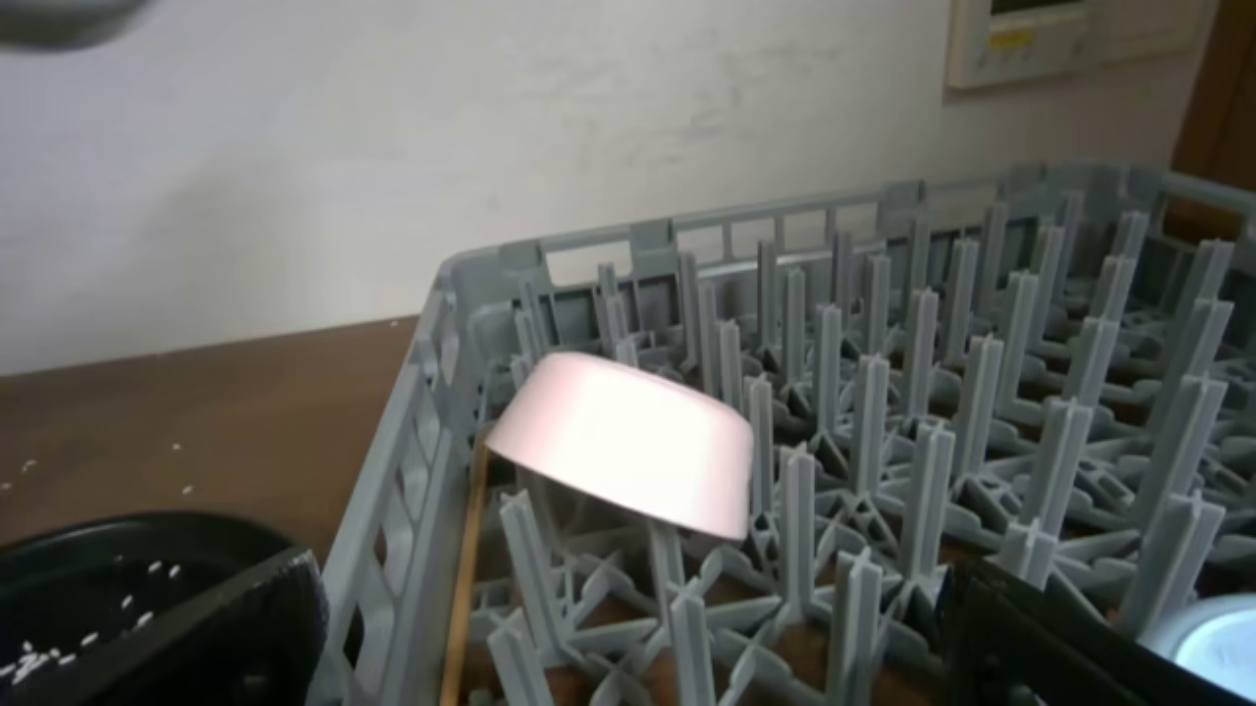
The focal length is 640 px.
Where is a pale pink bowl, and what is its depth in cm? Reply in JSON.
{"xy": [617, 432], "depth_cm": 23.6}
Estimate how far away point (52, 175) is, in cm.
55.1
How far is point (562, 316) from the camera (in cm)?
49.3
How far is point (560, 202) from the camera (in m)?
0.60
